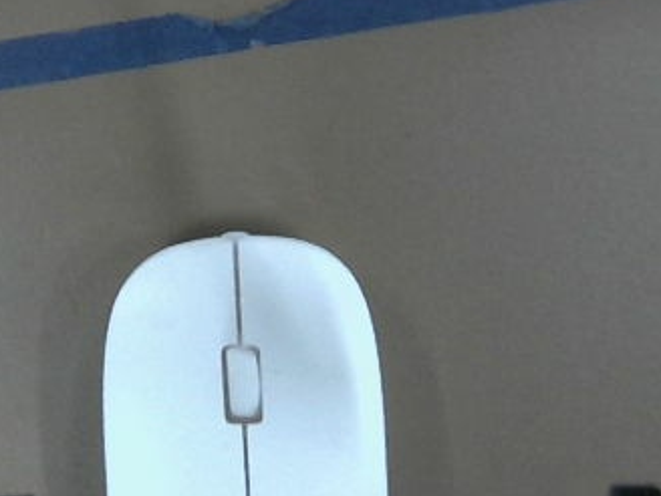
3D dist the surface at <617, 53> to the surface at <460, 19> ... 1.3 inches
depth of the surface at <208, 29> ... 7.4 inches
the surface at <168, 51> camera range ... 7.4 inches
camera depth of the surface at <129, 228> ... 7.8 inches
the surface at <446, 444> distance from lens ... 8.7 inches
